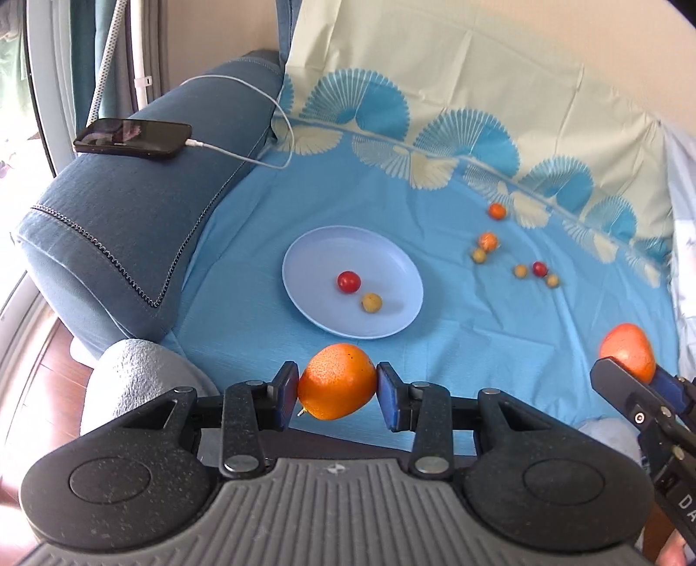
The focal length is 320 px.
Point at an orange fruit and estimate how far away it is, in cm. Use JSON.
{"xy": [339, 380], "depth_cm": 13.0}
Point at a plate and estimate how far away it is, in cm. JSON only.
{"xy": [325, 252], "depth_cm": 47.8}
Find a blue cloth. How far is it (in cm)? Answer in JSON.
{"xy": [486, 327], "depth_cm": 45.9}
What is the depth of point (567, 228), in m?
0.712
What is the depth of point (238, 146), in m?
0.504
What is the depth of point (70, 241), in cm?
22.7
